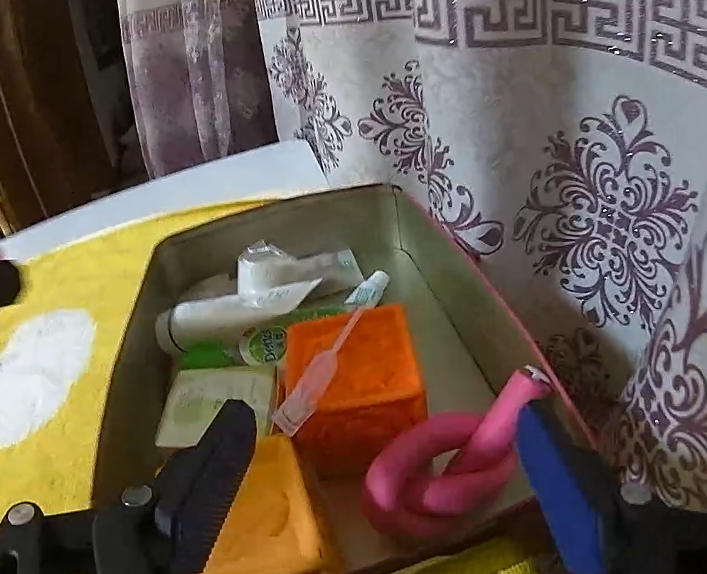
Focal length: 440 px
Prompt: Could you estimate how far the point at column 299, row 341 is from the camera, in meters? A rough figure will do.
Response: 0.19 meters

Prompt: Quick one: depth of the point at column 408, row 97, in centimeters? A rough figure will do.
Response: 34 centimeters

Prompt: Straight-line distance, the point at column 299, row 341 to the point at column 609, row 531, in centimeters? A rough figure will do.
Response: 15 centimeters

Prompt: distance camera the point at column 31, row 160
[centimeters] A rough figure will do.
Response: 134 centimeters

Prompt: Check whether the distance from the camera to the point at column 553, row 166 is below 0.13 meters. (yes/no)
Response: no

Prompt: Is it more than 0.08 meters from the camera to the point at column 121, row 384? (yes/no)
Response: yes

